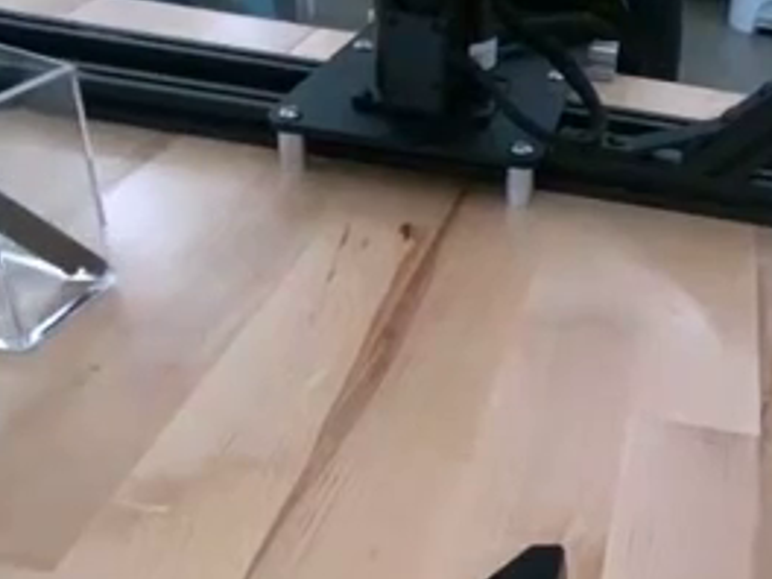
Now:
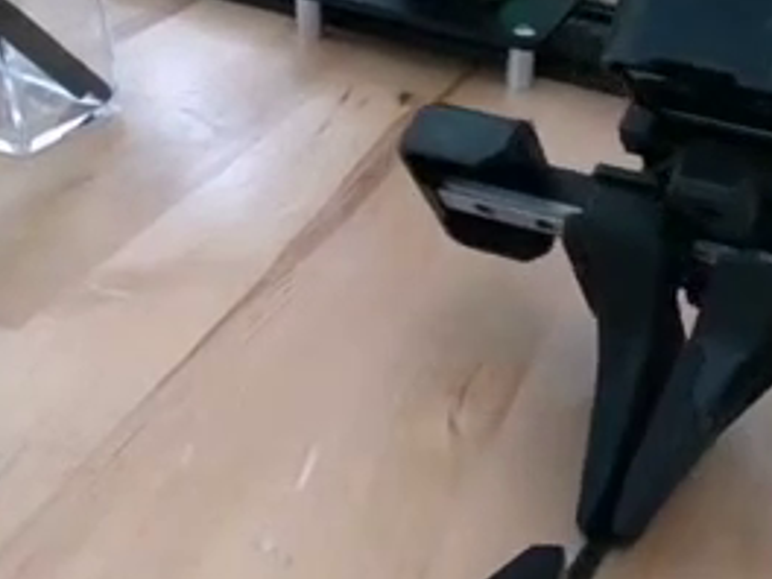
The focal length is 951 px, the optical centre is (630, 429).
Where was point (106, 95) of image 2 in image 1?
[100, 268]
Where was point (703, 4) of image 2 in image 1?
moved
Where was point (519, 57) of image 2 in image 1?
[518, 175]
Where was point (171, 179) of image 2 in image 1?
[184, 358]
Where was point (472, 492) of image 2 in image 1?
out of view
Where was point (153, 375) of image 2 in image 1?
out of view
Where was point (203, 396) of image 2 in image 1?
out of view
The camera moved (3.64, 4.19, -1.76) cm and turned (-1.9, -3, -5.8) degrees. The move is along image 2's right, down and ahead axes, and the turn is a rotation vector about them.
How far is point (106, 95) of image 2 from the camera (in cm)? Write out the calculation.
Same point in image 1: (100, 268)
Lens distortion: small
Corrected for the turn = (100, 268) rotated by (1.9, 3, 5.8) degrees = (180, 191)
Shift in y = 191 - 95 = 96 px
Pixels from centre = 191 - 429 = -238 px
Depth = (focal length × move down - pixels from centre × move ahead) / shift = (951 × 4.19 - (-238) × (-1.76)) / 96 = (3984.69 - 418.88) / 96 = 3565.81 / 96 = 37.1 cm
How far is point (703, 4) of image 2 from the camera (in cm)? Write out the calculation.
Same point in image 1: it moved, so can't triangulate
Estimated depth ≈ 20.1 cm
